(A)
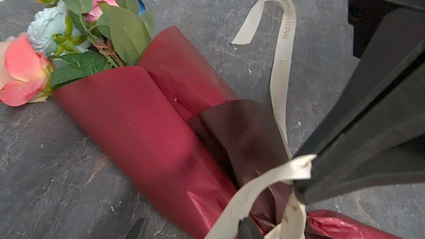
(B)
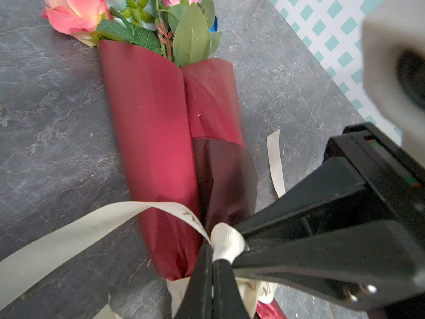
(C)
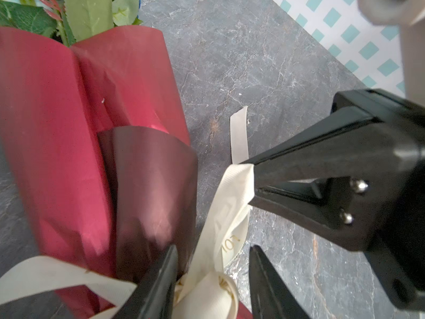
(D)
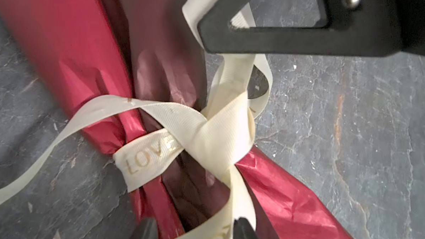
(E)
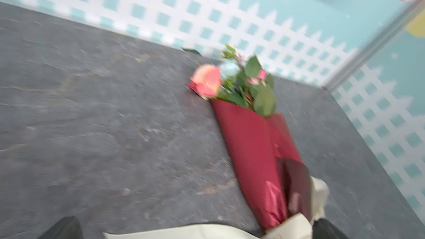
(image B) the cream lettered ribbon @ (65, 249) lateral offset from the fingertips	10.9 cm left.
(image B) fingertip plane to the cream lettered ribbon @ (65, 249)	2.9 cm.
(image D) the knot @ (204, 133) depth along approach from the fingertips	4.1 cm.
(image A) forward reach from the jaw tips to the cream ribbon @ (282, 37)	33.1 cm.
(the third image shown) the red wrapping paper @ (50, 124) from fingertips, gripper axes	10.3 cm left / 5.2 cm up / 5.0 cm forward.
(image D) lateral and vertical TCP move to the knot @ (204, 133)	0.6 cm right / 1.6 cm up.
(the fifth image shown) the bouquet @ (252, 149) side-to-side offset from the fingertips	10.1 cm right.
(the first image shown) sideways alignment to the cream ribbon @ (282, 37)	14.9 cm right.
